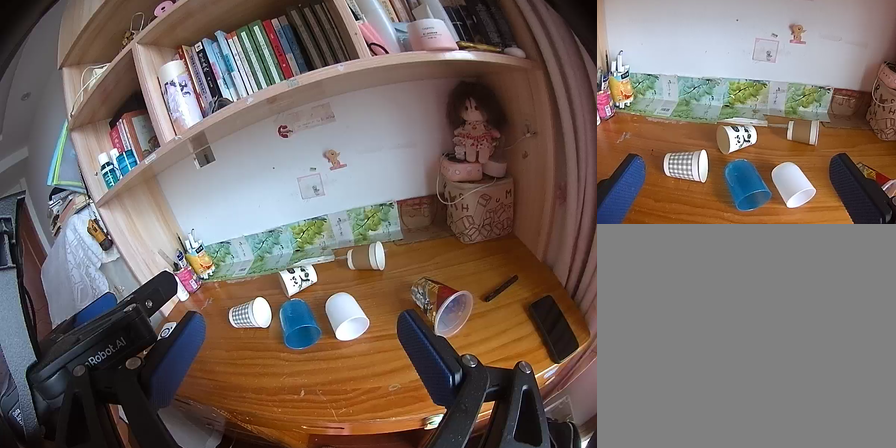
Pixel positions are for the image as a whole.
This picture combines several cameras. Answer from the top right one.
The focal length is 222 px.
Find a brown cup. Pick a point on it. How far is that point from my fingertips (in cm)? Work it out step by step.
Where the fingertips would meet: at (734, 149), depth ≈ 13.1 cm
Brown cup: at (803, 133), depth ≈ 55.8 cm
Ahead = object depth - fingertip depth = 55.8 - 13.1 = 42.7 cm
Right of the fingertips ≈ 18.0 cm
Down from the fingertips ≈ 7.5 cm
Total distance = √(ahead² + right² + down²) = √(42.7² + 18.0² + 7.5²) = 46.9 cm
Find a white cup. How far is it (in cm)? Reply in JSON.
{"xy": [793, 185], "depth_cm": 40.0}
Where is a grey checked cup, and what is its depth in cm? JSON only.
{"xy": [686, 165], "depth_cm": 43.4}
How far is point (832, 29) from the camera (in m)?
0.607
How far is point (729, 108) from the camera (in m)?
0.747
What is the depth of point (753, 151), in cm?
56.6
